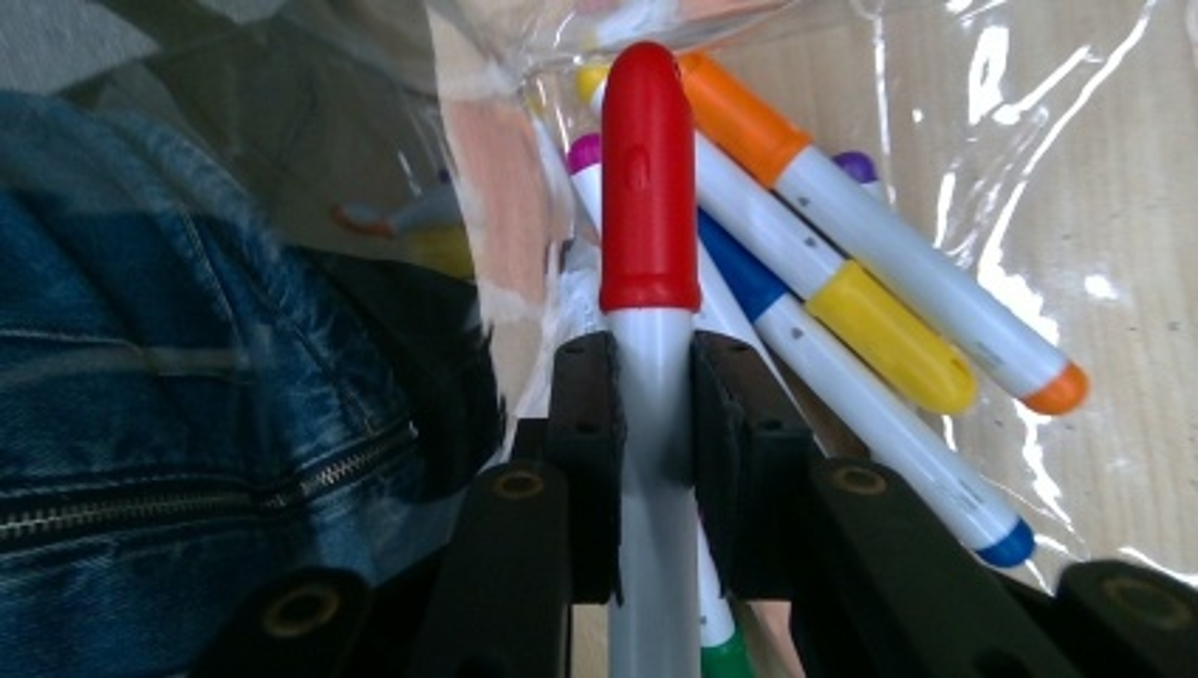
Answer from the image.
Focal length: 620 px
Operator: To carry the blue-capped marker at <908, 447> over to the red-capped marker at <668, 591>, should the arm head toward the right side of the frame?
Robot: No.
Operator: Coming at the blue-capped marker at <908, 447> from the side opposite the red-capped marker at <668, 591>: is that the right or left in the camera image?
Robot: Right.
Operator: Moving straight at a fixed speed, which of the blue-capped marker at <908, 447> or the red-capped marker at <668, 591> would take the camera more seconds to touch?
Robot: The blue-capped marker.
